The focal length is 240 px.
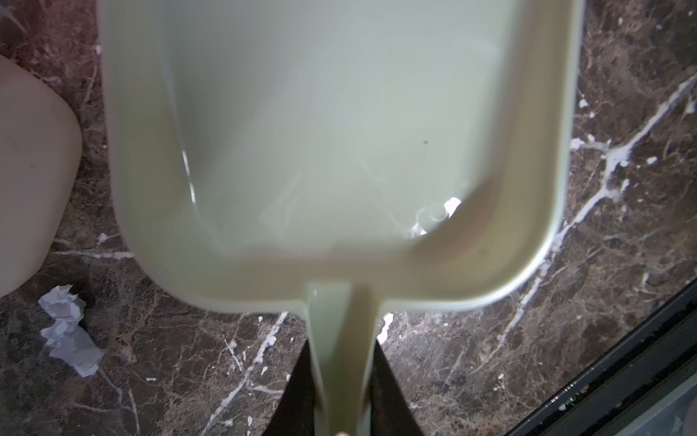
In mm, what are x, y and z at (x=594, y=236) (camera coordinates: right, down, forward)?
(199, 19, 192)

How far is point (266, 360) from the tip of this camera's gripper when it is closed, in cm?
15.6

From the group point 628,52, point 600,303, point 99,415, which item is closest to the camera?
point 628,52

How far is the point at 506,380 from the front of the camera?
0.21 metres

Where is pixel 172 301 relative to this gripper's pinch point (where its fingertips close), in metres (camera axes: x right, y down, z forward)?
(-0.148, 0.024, 0.120)

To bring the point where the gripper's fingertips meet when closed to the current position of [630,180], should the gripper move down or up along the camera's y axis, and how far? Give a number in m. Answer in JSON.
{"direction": "up", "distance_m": 0.073}

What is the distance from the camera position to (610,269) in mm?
194

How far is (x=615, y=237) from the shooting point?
7.53 inches

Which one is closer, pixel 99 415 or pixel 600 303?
pixel 600 303

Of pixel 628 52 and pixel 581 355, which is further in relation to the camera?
pixel 581 355

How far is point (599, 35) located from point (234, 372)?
382mm

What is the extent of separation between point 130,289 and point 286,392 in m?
0.22

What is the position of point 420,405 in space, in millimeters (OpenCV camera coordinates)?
(70, 160, 214)

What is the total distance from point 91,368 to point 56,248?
0.10 metres

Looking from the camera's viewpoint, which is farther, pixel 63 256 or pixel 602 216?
pixel 63 256

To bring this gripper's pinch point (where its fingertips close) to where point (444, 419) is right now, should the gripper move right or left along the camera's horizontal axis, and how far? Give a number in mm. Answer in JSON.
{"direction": "right", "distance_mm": 92}

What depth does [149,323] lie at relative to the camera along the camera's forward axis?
217 mm

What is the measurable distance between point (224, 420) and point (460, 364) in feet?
0.71

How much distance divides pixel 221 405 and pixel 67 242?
0.19 m

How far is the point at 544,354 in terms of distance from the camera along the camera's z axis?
0.671 ft

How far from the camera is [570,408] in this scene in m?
0.21

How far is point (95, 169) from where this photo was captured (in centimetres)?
20.4

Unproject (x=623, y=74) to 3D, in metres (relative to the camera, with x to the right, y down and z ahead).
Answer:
(0.207, -0.093, 0.178)

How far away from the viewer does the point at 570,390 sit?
20.6 centimetres

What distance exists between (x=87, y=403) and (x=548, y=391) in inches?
16.35

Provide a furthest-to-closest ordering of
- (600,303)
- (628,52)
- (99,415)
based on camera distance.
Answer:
1. (99,415)
2. (600,303)
3. (628,52)

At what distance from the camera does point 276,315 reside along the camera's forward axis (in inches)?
8.30
